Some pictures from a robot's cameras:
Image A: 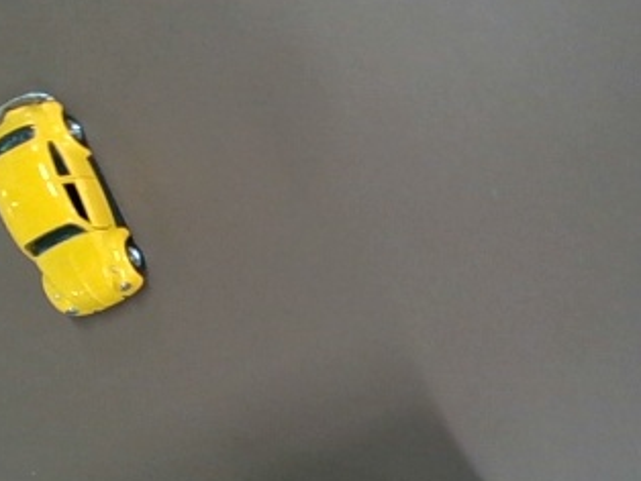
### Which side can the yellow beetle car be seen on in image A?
Left

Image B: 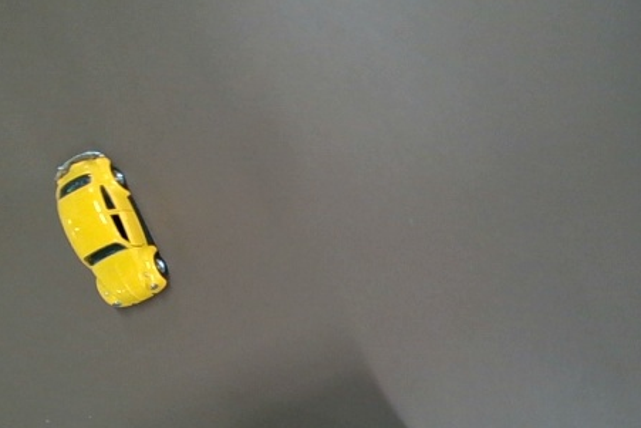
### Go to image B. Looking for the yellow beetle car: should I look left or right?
Left

